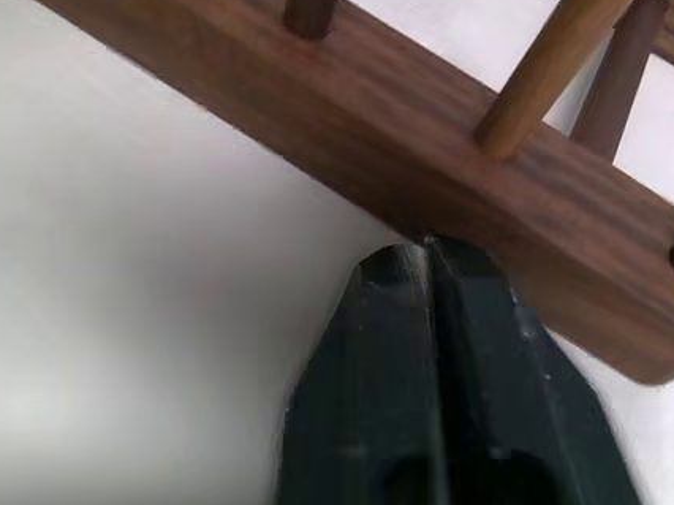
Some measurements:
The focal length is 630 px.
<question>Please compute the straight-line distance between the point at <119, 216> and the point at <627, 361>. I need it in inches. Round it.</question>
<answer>3 in</answer>
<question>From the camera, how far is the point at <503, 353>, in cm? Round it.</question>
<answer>7 cm</answer>
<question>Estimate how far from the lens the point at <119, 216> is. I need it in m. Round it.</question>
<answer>0.10 m</answer>
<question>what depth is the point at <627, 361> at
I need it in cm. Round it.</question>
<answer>11 cm</answer>
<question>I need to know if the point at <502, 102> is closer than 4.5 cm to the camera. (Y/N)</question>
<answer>N</answer>
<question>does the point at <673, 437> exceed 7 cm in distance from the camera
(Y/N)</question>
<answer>Y</answer>
